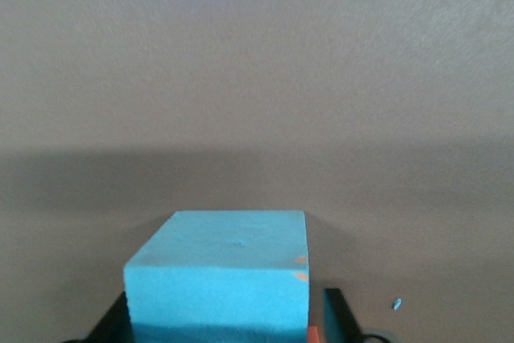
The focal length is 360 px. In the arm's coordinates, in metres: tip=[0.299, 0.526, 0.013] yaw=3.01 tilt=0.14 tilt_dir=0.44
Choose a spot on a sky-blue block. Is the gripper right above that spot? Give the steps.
Sky-blue block: pixel (221, 306)
Where the gripper would land: (233, 298)
Gap right in the picture ≈ 0.004 m
Gap up in the picture ≈ 0.022 m (measured parallel to the ground, though from here the point appears below the landing spot)
Picture right, in the arm's axes = (cos(yaw), sin(yaw)) = (cos(3.01), sin(3.01)) = (-0.991, 0.131)
Picture up, in the arm's axes = (-sin(yaw), cos(yaw)) = (-0.131, -0.991)
Move = gap right × picture right + gap up × picture up = 0.004 × (-0.991, 0.131) + 0.022 × (-0.131, -0.991) = (-0.007, -0.021) m
New position = tip + move = (0.299, 0.526) + (-0.007, -0.021) = (0.292, 0.505) m
Length of the move = √((-0.007)² + (-0.021)²) = 0.022 m
Lined up (within 0.02 m)? 0.022 ≥ 0.02, so no
